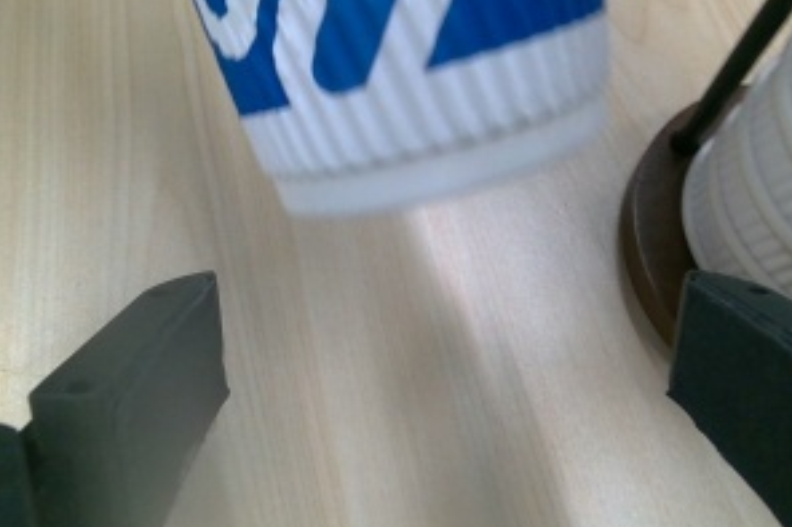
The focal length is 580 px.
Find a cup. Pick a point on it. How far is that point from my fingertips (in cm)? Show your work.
Where the fingertips would meet: at (441, 300), depth ≈ 11.2 cm
Cup: at (413, 57), depth ≈ 6.7 cm
Ahead = object depth - fingertip depth = 6.7 - 11.2 = -4.5 cm
Right of the fingertips ≈ -0.7 cm
Down from the fingertips ≈ -3.1 cm
Total distance = √(ahead² + right² + down²) = √((-4.5)² + (-0.7)² + (-3.1)²) = 5.5 cm
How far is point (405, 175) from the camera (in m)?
0.074
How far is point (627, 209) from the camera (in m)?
0.166
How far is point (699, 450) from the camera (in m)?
0.145
